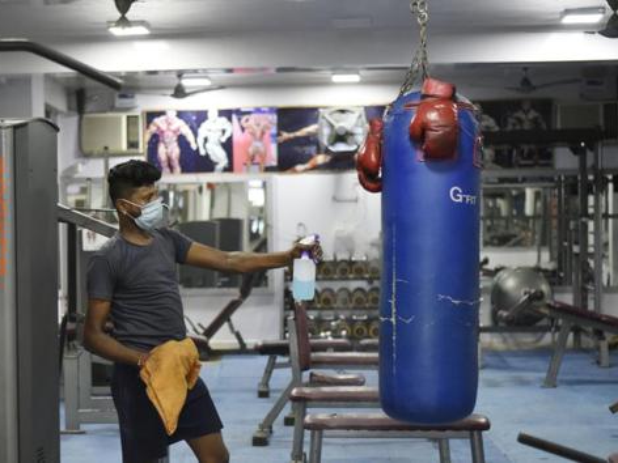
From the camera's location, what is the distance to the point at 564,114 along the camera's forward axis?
1014cm

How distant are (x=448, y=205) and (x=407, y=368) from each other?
1.97 ft

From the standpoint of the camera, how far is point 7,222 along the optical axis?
2088mm

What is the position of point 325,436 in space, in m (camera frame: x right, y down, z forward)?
(0.07, 0.91, 4.05)

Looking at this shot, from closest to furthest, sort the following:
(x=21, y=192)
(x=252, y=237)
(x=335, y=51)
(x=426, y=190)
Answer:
(x=21, y=192) < (x=426, y=190) < (x=335, y=51) < (x=252, y=237)

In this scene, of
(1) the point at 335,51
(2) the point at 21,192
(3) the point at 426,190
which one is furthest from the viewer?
(1) the point at 335,51

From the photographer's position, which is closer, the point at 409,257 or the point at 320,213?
the point at 409,257

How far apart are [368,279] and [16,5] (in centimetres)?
452

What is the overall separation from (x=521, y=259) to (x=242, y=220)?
3.08 m

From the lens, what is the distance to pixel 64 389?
19.4ft

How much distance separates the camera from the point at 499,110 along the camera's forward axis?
1018 centimetres

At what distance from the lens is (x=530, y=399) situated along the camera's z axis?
711 centimetres

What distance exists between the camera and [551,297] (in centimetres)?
937

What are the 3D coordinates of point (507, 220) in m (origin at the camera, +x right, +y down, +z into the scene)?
(2.15, -0.12, 9.99)

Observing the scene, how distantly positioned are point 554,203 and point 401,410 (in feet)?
23.2

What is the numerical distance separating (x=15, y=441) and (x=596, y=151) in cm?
790

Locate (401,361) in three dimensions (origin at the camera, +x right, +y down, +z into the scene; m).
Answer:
(0.33, 0.47, 3.28)

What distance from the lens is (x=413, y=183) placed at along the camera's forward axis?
3180 mm

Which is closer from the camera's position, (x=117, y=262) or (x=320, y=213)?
(x=117, y=262)

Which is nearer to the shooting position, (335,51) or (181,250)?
(181,250)

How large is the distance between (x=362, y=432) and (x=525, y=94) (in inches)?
275

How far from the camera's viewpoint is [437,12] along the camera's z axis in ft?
23.3

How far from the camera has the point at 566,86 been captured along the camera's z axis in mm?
10214
